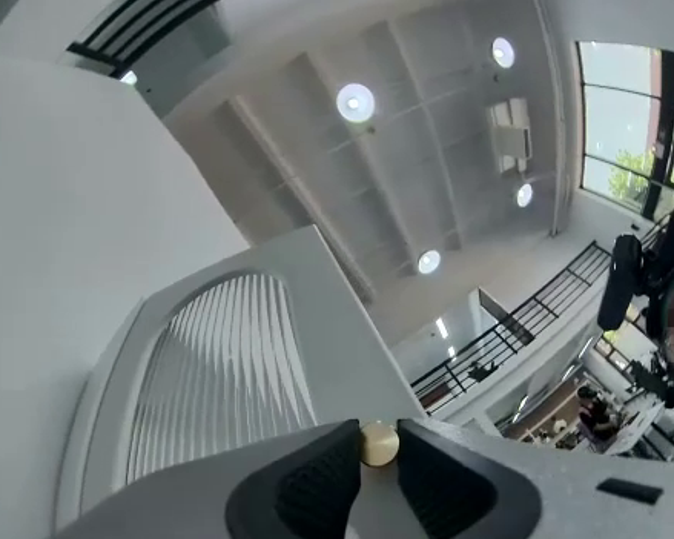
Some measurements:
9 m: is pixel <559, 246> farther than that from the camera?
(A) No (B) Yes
A
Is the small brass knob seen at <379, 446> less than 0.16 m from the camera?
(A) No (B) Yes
B
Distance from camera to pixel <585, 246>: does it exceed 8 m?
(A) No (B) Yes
A
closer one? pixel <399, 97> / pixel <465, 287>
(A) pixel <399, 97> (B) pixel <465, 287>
A
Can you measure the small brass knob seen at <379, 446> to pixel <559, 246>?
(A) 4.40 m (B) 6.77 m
B
